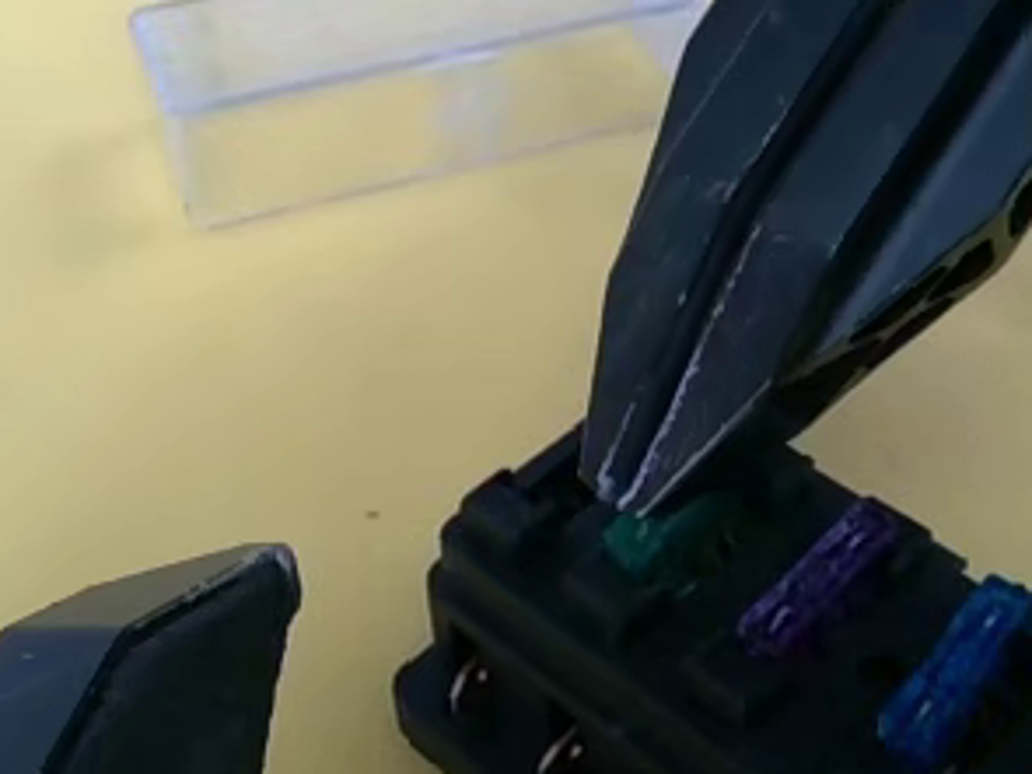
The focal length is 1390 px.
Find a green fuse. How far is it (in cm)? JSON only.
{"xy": [669, 551], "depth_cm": 12.8}
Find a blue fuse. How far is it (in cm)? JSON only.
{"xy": [932, 709], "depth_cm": 11.9}
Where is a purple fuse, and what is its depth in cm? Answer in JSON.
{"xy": [816, 590], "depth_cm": 12.6}
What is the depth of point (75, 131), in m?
0.24
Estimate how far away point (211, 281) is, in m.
0.21
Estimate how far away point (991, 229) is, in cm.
11.4
